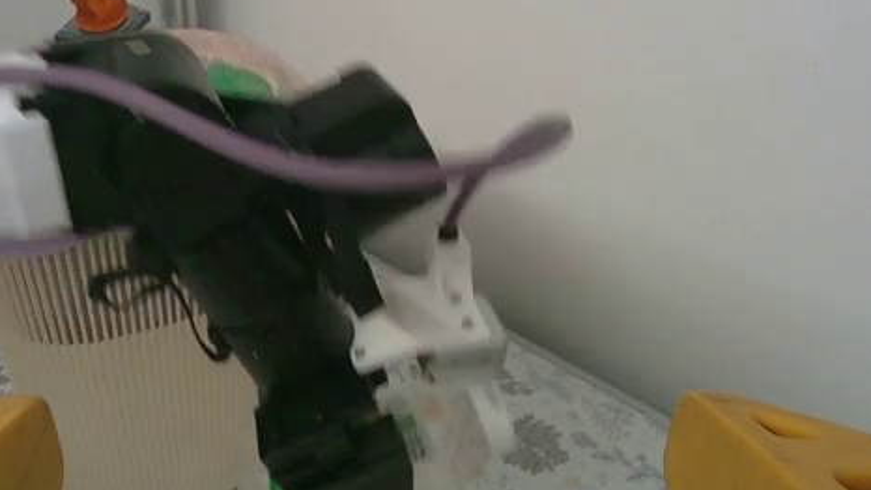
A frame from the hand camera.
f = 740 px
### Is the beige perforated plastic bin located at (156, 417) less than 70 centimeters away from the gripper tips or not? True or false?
true

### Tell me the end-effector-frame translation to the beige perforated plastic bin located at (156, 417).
left by 13.5 centimeters, down by 29.4 centimeters, forward by 29.2 centimeters

